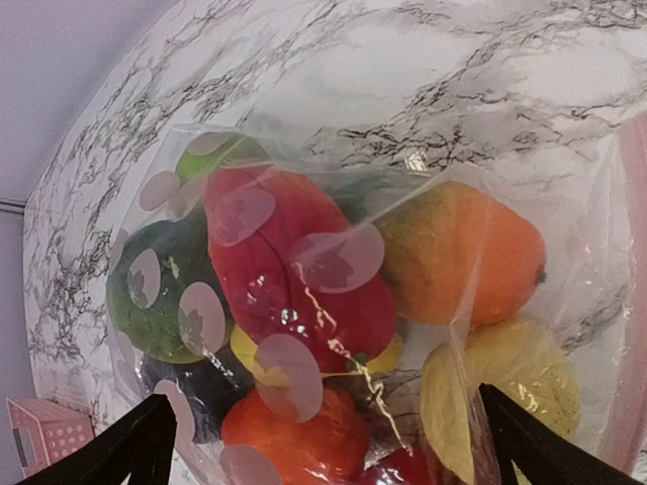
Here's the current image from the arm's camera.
Tell me which of the surface at column 144, row 13 and the surface at column 570, row 134 is more distant from the lens. Format: JSON

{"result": "surface at column 144, row 13"}

Looking from the camera, how much further away is the surface at column 27, row 237 than the surface at column 447, row 313? Use centimeters. Format: JSON

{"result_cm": 47.3}

Find the distance between the surface at column 443, row 234 and the camera. Use centimeters. Format: JSON

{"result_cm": 13.8}

